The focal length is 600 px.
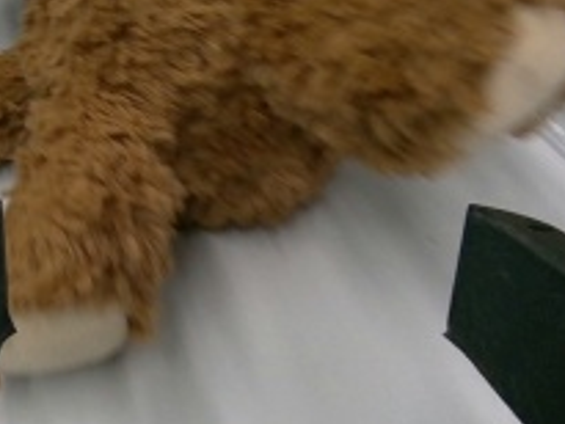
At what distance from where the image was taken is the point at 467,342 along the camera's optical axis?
0.104m

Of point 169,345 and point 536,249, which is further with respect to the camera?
point 169,345

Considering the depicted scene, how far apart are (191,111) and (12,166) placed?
0.122 metres

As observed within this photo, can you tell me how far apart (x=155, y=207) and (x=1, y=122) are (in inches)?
4.11

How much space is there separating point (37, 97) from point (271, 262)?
114 mm

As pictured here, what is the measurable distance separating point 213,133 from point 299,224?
6.7 centimetres

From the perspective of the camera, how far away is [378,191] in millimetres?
278

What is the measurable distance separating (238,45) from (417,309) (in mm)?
121

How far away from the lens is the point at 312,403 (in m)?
0.214

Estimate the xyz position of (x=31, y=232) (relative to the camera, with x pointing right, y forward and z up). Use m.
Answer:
(-0.076, 0.173, -0.007)

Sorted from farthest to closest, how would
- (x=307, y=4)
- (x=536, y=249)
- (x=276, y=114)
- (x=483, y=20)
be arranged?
(x=276, y=114)
(x=307, y=4)
(x=483, y=20)
(x=536, y=249)

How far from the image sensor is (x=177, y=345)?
22.4cm

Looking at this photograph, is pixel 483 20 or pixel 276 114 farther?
pixel 276 114

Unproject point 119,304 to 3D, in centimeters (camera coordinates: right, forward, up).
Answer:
(-5.2, 18.6, -2.9)

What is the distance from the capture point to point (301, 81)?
0.613 feet

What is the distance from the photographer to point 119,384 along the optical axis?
21.2 cm

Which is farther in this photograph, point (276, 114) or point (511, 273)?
point (276, 114)

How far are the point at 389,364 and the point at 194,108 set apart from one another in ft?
0.376

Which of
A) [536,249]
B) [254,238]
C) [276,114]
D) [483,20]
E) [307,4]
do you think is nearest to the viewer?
[536,249]

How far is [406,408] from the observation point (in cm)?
21.6

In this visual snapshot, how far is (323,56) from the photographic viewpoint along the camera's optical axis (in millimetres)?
181

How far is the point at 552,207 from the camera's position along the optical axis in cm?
27.7

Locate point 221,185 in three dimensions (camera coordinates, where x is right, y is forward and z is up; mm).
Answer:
(-24, 231, 10)
